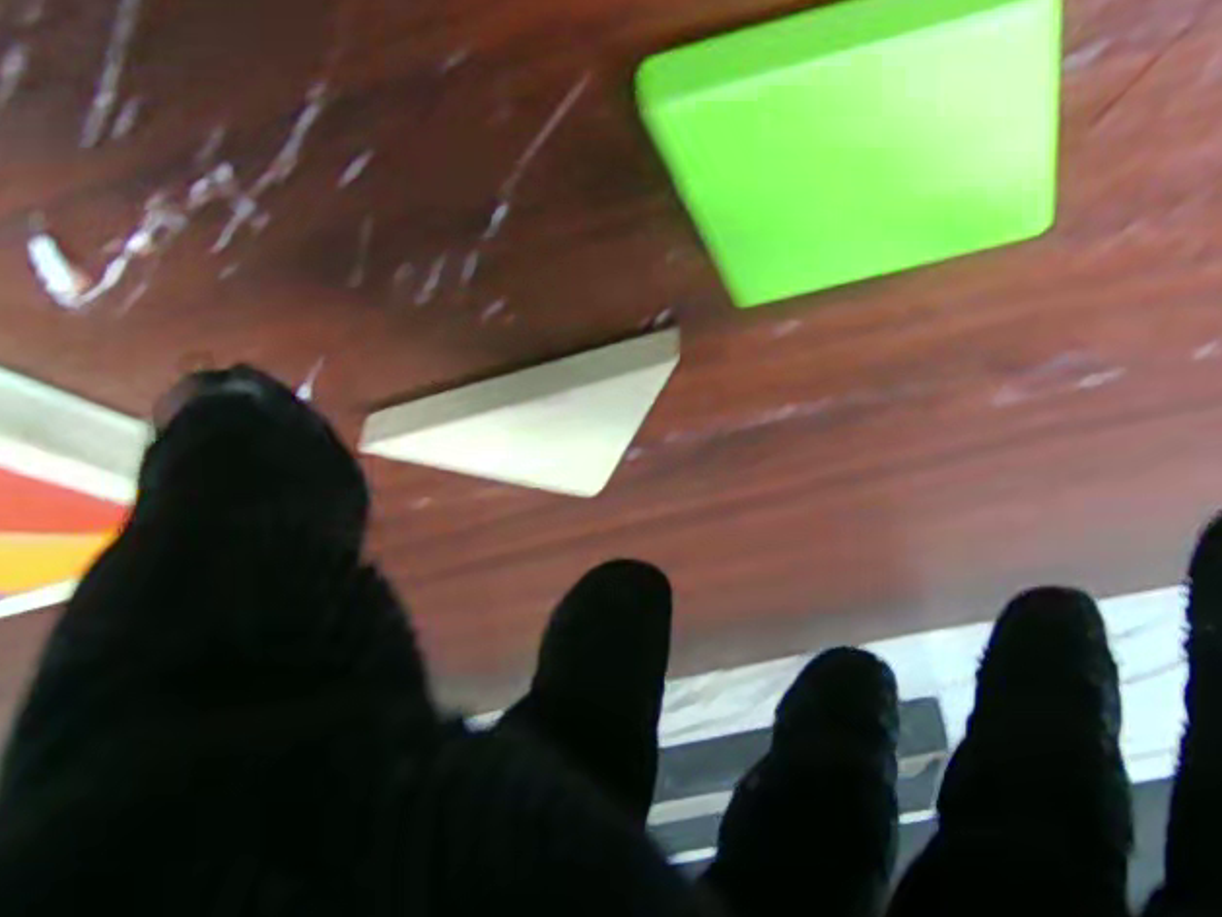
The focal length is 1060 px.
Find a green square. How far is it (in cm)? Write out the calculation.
Position in the image: (855, 119)
Edge pixels: (678, 189), (1057, 86)
Size in pixels = sqrt((1057 - 678)^2 + (189 - 86)^2) = 393 px
True size ≈ 5.0 cm
Depth = focal length * true size / size in pixels = 1060 * 5.0 / 393 = 13.5 cm
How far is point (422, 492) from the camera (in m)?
0.235
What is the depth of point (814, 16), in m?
0.124
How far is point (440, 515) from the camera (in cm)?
24.9
